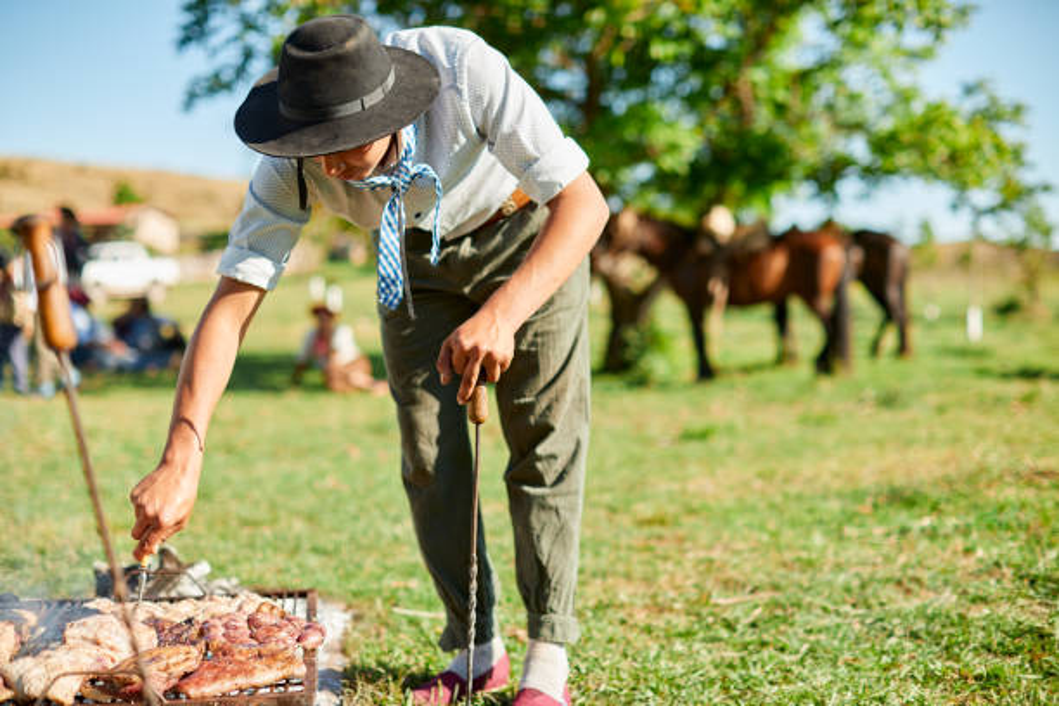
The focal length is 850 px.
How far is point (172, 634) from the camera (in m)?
2.271
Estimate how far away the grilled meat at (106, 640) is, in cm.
217.4
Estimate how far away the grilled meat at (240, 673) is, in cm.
206.4
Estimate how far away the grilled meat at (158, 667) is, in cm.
204.1
